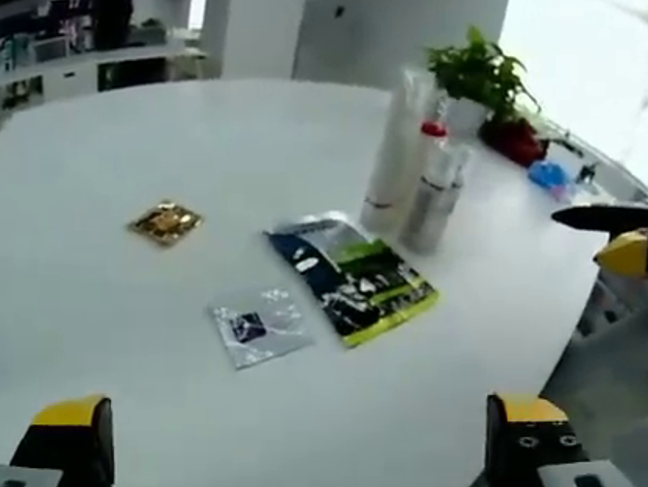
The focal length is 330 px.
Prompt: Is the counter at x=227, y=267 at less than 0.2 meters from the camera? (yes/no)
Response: No.

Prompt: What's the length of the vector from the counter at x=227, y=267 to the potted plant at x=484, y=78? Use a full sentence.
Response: The distance separating the counter at x=227, y=267 and the potted plant at x=484, y=78 is roughly 0.954 meters.

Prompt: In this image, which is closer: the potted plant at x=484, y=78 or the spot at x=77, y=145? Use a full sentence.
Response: Between the potted plant at x=484, y=78 and the spot at x=77, y=145, the one more in the foreground is the spot at x=77, y=145.

